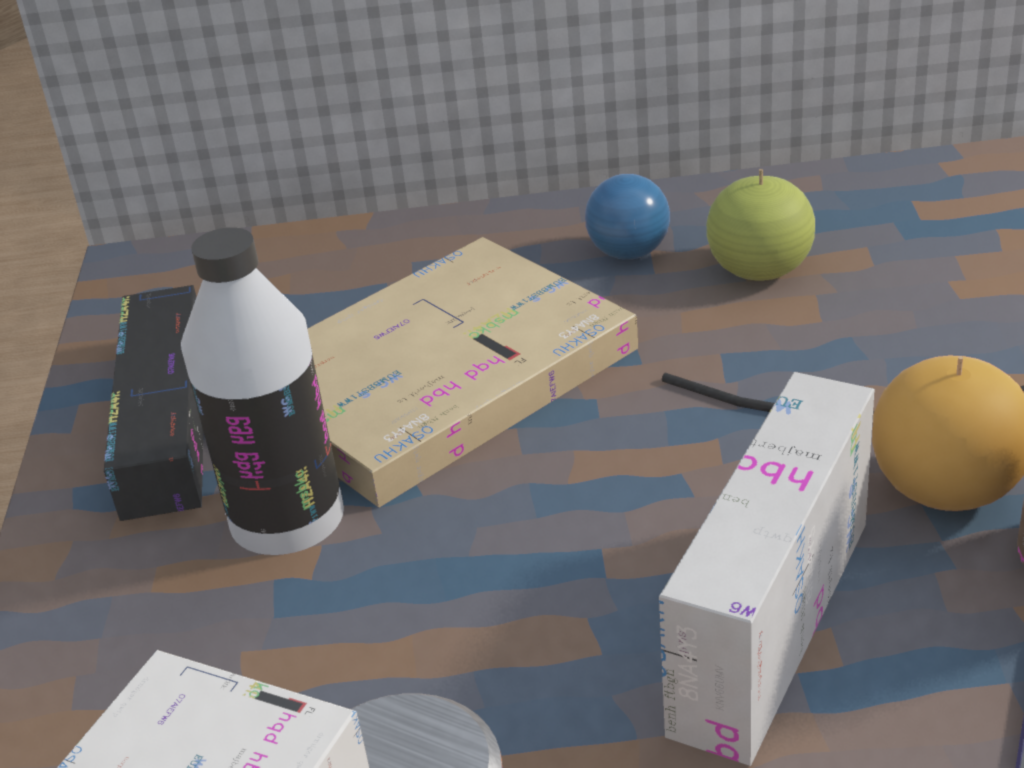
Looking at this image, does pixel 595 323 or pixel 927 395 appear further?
pixel 595 323

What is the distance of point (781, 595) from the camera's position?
0.635 meters

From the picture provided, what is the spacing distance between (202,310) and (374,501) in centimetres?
15.6

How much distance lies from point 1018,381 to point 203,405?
46.0cm

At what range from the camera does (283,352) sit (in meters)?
0.728

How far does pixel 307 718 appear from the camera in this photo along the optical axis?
428 mm

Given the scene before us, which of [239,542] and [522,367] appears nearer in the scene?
[239,542]

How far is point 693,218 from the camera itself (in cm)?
103.8

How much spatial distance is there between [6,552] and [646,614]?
1.159ft

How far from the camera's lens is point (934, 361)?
758 millimetres

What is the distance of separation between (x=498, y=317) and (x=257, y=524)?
0.214 metres

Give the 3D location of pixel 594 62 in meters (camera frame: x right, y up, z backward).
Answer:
(0.060, 0.233, -1.076)

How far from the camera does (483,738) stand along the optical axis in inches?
21.09

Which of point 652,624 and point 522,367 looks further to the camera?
point 522,367

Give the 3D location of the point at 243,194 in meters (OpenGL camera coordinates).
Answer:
(-0.202, 0.142, -1.116)

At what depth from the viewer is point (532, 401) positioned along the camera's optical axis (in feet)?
2.844

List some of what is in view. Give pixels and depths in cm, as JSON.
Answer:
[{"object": "bottle", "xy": [259, 401], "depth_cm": 73.3}]

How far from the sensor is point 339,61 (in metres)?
1.061
